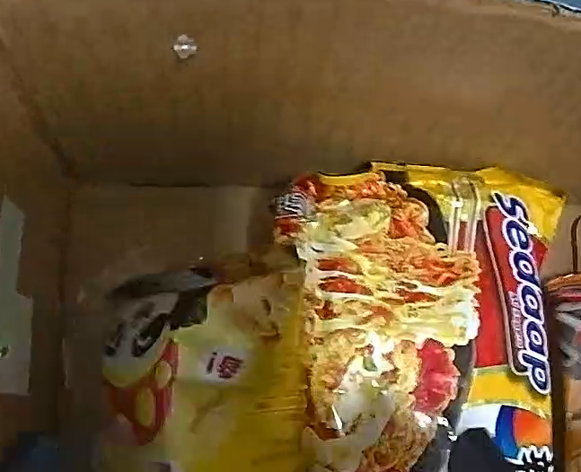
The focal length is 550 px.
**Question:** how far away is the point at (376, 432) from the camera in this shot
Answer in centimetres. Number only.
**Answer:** 14.8

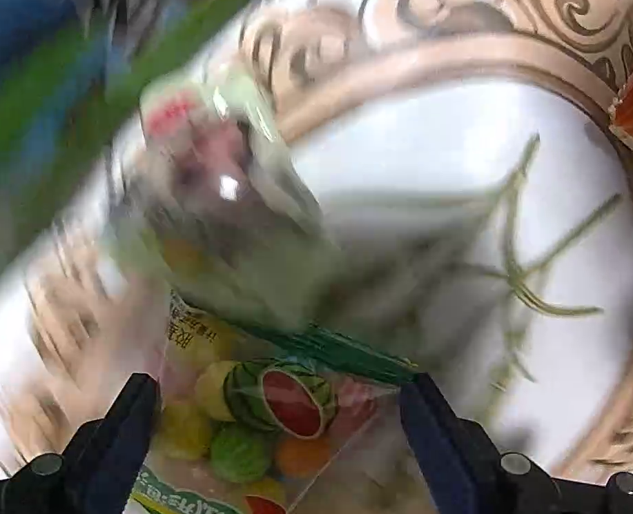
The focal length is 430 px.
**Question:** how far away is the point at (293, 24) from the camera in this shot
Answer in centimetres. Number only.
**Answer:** 10.5

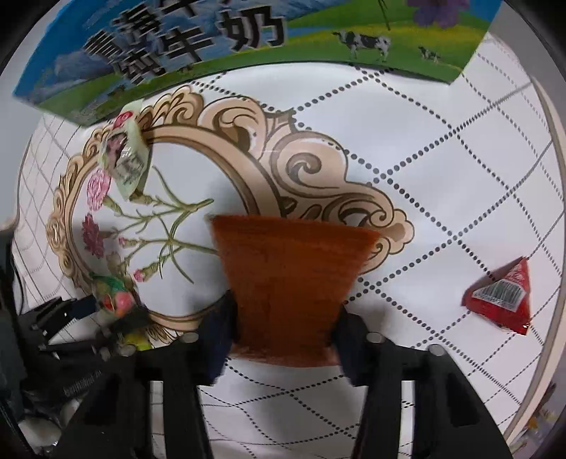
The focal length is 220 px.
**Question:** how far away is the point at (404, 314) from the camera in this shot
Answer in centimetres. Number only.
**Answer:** 12.5

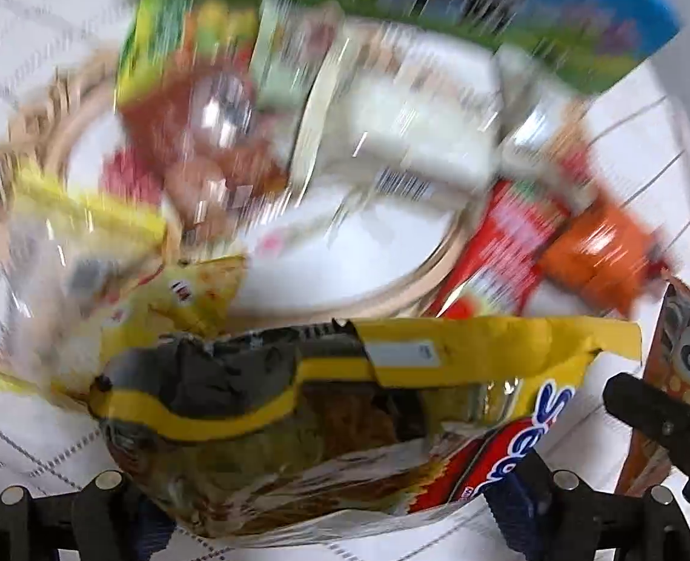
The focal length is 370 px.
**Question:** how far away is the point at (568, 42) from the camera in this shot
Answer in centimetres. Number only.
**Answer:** 15.4

